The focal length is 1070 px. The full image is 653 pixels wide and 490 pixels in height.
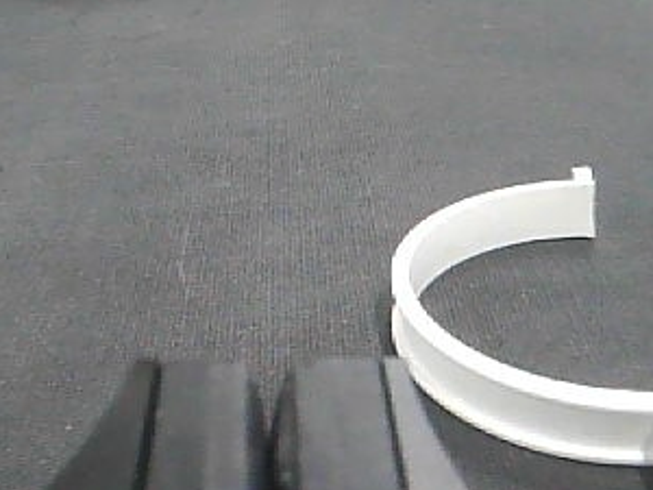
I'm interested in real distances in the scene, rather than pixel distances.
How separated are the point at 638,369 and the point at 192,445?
32.9 cm

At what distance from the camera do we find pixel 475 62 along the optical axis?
710mm

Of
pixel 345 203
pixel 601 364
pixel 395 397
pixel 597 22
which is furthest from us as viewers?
pixel 597 22

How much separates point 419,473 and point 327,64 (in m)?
0.638

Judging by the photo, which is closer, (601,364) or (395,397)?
(395,397)

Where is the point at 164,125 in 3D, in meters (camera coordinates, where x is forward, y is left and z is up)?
(0.624, 0.095, 0.070)

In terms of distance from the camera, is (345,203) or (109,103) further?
(109,103)

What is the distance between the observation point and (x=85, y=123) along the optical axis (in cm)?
63.3

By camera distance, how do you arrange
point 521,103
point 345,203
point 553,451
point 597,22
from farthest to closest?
point 597,22
point 521,103
point 345,203
point 553,451

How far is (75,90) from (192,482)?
63.0 centimetres

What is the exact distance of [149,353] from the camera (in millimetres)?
411

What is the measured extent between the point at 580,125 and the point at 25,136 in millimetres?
315

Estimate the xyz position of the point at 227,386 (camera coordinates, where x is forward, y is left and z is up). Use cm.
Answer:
(10.1, 0.9, -1.3)

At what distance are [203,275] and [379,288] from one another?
0.075 m

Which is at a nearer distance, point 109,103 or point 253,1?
point 109,103

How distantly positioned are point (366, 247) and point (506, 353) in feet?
0.318

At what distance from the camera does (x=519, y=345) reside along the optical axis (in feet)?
1.357

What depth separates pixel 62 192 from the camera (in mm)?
545

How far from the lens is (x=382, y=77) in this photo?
0.688 meters

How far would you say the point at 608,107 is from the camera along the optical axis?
630 millimetres

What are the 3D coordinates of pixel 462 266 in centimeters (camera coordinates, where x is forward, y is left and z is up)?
(46.5, -5.7, -0.9)

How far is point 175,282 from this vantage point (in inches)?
18.12

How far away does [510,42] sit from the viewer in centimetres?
74.2
